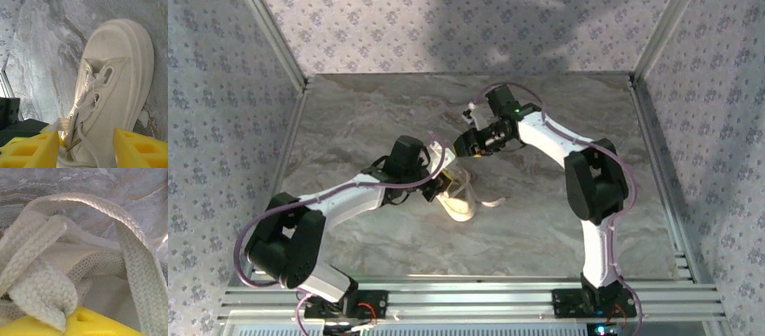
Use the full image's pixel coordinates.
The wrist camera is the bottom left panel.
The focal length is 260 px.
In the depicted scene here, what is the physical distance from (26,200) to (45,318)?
0.442 feet

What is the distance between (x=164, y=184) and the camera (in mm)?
216

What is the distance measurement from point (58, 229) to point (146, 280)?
1.57 inches

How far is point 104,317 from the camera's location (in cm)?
8.2

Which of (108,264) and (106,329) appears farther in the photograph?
(108,264)

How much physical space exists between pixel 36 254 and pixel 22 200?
12.3 centimetres

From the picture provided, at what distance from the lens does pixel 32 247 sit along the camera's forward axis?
78 mm

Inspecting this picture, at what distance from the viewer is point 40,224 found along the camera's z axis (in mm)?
86

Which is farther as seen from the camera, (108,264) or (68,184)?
(68,184)

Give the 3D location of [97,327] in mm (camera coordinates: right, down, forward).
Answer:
(4, 21, 76)

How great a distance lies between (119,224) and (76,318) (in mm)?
44

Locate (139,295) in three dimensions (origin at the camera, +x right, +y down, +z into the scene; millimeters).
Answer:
(21, 16, 102)

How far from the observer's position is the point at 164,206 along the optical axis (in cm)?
21.1

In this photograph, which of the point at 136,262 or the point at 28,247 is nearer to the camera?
the point at 28,247

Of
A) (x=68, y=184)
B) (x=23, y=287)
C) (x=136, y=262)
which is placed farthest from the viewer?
(x=68, y=184)

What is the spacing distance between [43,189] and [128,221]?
110 mm

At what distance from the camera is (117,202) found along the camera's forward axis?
0.204 m

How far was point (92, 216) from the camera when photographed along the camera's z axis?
0.648 feet

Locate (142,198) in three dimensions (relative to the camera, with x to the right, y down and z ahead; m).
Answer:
(0.046, -0.043, 0.209)

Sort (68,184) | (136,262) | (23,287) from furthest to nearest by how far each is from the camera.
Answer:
1. (68,184)
2. (136,262)
3. (23,287)

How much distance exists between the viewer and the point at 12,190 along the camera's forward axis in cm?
19.1

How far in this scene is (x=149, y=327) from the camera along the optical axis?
9.8cm

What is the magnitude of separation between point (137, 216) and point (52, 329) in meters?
0.147
